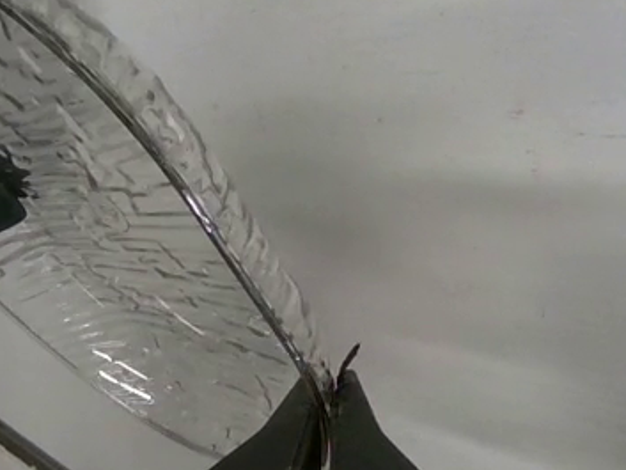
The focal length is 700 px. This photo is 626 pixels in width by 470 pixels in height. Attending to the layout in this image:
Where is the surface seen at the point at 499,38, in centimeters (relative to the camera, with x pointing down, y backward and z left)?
(-6.9, -24.8, -6.6)

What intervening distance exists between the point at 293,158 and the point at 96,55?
200 mm

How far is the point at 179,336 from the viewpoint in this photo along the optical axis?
181 millimetres

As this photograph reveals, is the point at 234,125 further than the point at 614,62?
Yes

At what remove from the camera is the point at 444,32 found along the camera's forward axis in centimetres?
26.5

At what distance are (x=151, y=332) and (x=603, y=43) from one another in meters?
0.164

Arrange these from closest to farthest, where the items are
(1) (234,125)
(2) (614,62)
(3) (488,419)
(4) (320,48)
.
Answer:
(2) (614,62)
(3) (488,419)
(4) (320,48)
(1) (234,125)

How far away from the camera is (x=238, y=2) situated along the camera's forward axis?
35.0cm

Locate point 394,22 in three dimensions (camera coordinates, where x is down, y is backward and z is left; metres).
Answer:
(-0.083, -0.281, -0.033)

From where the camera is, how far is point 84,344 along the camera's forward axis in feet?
0.665

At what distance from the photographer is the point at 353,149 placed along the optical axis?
0.307m

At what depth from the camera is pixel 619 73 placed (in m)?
0.217

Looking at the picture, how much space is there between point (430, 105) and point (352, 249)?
0.250ft

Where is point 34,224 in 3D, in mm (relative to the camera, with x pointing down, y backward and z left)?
(-2, -194, 75)

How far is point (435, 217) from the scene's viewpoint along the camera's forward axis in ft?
0.913

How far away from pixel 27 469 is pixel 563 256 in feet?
2.039

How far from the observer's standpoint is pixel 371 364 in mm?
317

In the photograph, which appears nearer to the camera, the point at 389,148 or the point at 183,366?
the point at 183,366

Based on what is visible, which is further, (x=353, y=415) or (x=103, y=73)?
(x=103, y=73)

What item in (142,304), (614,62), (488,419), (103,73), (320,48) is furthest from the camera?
(320,48)

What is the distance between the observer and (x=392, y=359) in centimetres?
30.6

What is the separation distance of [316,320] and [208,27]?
16.0 centimetres

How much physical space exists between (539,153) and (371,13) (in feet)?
0.312
